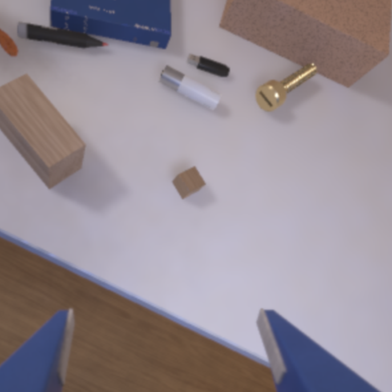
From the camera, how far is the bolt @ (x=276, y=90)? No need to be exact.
Approximately 39 centimeters.
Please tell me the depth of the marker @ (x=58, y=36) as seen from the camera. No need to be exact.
Approximately 34 centimeters.
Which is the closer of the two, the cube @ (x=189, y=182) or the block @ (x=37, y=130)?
The block.
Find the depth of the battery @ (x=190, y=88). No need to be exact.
Approximately 37 centimeters.
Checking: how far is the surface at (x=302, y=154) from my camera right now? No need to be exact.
Approximately 42 centimeters.
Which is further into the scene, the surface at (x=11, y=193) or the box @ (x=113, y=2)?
The box @ (x=113, y=2).
